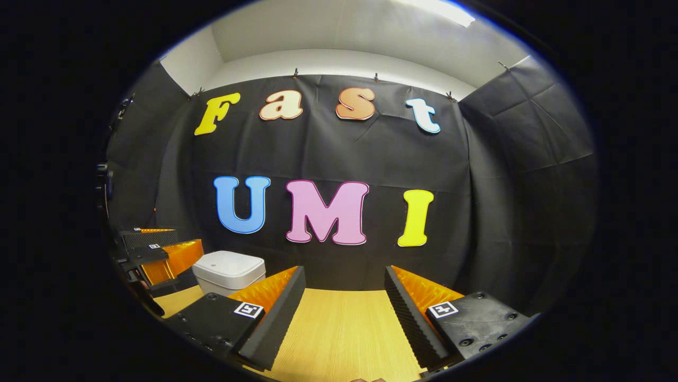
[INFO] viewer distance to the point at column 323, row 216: 72.3 centimetres.
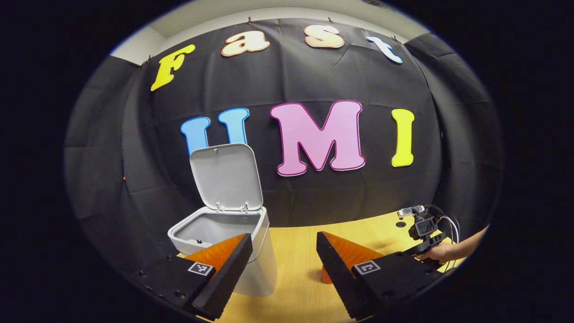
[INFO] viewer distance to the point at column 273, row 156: 57.7 centimetres.
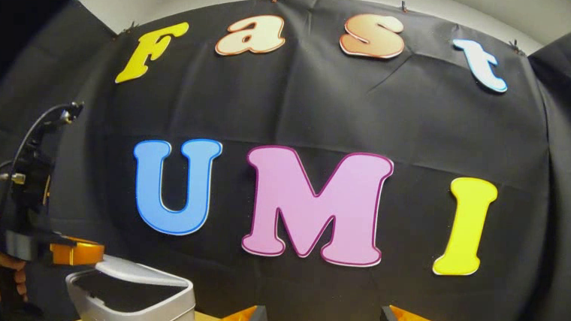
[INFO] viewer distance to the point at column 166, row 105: 70.5 centimetres.
